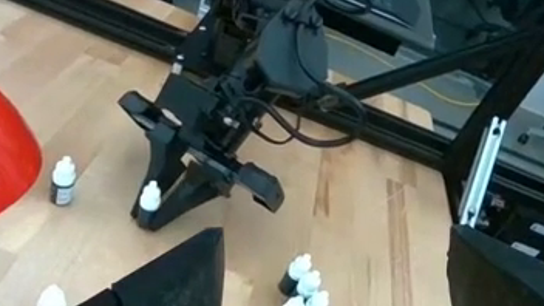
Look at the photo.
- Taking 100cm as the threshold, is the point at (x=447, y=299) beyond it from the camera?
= nope
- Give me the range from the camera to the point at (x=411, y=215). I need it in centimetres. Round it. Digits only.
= 62
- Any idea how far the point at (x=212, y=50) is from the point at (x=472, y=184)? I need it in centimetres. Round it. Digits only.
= 39
